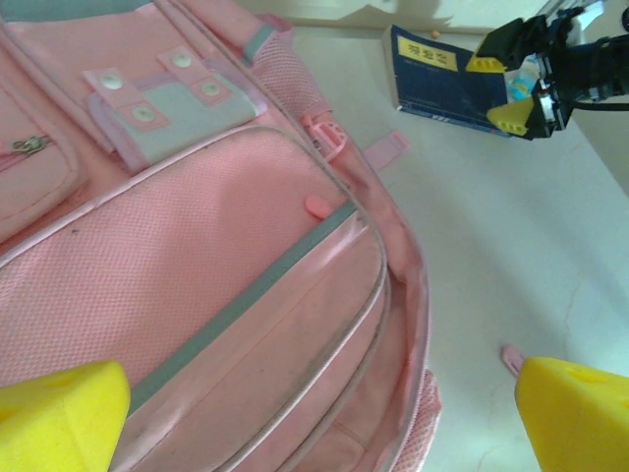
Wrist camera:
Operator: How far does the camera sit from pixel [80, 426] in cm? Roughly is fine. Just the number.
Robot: 8
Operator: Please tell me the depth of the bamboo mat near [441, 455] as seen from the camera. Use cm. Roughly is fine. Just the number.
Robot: No bamboo mat in this image.
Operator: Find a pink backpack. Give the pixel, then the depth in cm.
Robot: [197, 275], 22 cm
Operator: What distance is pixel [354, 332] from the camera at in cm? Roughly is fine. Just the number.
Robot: 25
